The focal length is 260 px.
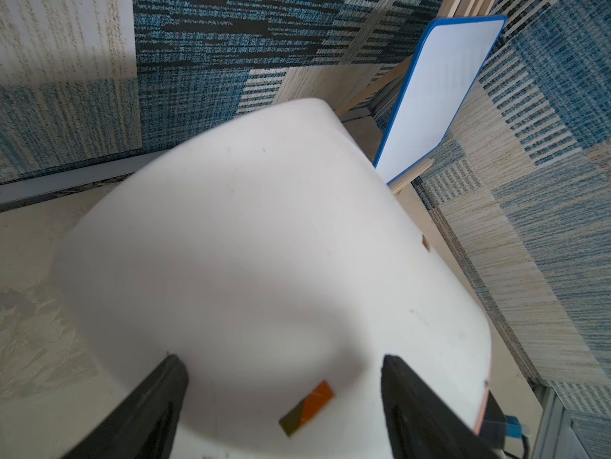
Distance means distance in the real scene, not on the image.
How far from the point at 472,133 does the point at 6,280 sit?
2.465ft

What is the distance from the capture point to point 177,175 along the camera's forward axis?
98 mm

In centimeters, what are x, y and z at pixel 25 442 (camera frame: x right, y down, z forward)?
(-23.5, 16.7, 20.0)

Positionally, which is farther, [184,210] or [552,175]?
[552,175]

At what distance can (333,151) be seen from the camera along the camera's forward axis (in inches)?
5.36

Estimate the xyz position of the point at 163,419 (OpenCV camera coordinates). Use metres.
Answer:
(-0.044, 0.055, 0.077)

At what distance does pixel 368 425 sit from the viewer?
0.316 feet

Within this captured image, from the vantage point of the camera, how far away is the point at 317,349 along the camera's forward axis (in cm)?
10.0

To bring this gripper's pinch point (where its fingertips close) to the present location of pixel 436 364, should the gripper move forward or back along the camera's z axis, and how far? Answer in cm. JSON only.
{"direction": "forward", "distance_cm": 2.0}

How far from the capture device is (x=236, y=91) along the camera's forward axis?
35.1 cm

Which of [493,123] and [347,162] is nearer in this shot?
[347,162]

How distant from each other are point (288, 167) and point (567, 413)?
0.876m

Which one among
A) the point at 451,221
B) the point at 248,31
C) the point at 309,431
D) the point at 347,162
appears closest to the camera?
the point at 309,431

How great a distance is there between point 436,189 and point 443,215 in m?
0.063

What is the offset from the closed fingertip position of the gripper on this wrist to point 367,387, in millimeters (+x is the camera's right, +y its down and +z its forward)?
(31, 8, 4)

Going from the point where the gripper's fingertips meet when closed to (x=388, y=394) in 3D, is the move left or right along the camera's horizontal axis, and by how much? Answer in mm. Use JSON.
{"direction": "right", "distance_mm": 36}

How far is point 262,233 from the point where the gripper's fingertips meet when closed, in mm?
49

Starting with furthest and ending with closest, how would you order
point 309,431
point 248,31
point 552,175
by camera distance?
1. point 552,175
2. point 248,31
3. point 309,431

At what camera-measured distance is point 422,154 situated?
49.0 cm

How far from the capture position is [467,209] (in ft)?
2.024

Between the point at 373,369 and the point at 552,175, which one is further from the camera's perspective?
the point at 552,175

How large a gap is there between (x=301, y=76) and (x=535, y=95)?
1.348 ft

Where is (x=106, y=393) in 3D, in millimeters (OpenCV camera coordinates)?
(-192, 148, 236)

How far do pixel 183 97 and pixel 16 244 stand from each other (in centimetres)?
22.9

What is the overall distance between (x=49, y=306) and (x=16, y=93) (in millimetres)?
184

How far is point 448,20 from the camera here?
26.7 centimetres

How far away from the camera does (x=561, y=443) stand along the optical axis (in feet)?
1.912
